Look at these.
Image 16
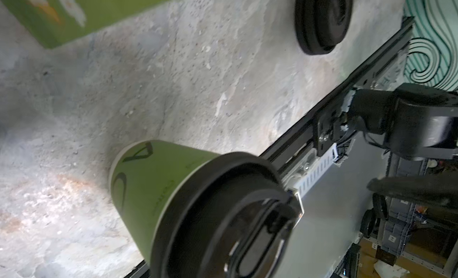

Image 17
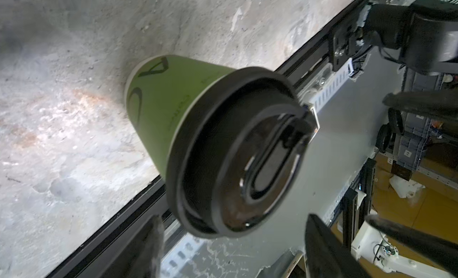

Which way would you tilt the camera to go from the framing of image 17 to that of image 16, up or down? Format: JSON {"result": "up"}
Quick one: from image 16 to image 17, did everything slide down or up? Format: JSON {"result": "up"}
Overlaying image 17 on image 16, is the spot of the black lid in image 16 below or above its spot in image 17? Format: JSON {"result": "below"}
